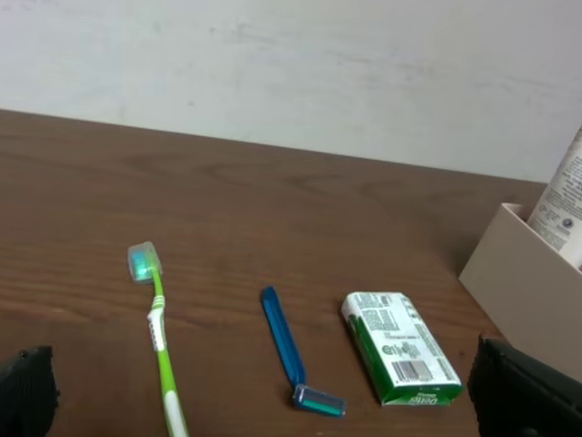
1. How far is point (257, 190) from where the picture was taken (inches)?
20.0 in.
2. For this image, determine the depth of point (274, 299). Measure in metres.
0.349 m.
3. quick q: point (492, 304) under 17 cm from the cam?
No.
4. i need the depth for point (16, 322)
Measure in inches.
10.9 in.
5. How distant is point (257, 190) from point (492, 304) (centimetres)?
26.6 cm.
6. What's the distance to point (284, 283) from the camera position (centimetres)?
38.3 cm.
